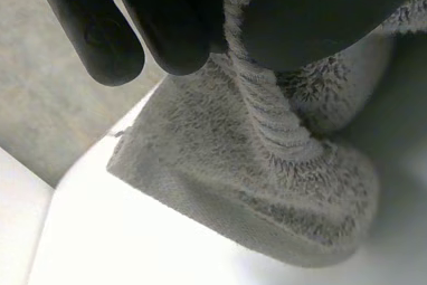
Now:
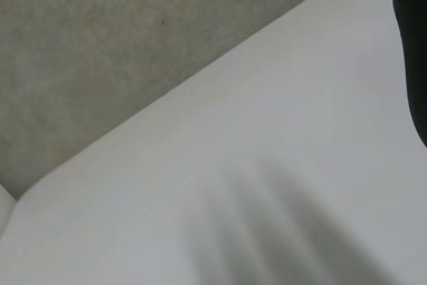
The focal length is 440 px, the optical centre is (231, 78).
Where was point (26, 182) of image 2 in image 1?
[60, 169]
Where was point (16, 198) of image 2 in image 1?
[53, 186]
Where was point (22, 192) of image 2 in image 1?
[58, 179]
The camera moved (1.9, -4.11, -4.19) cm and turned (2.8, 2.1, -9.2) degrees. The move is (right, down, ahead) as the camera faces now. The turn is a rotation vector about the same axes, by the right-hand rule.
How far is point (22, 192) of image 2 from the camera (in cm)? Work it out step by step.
Match in image 1: (58, 179)
Lens distortion: small
Without the rotation = (58, 179) rotated by (-2.8, -2.1, 9.2) degrees = (21, 172)
Parallax in y = 172 − 192 = -20 px
Pixels from centre = 172 − 78 = 94 px
Depth = (focal length × move down − pixels from centre × move ahead) ÷ parallax = (440 × (-4.11) − 94 × (-4.19)) ÷ (-20) = (-1808.4 − (-393.86)) ÷ (-20) = -1414.54 ÷ (-20) = 70.7 cm
